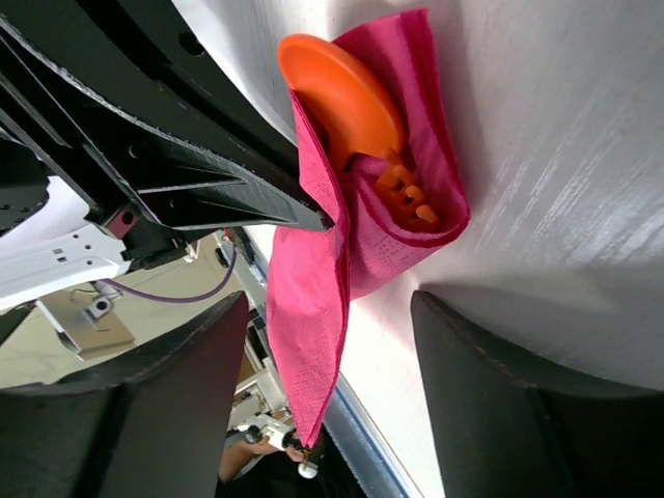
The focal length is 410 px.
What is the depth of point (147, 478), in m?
0.074
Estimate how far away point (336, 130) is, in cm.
12.1
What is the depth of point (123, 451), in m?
0.064
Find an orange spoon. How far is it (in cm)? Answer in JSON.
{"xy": [335, 87], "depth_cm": 10.6}
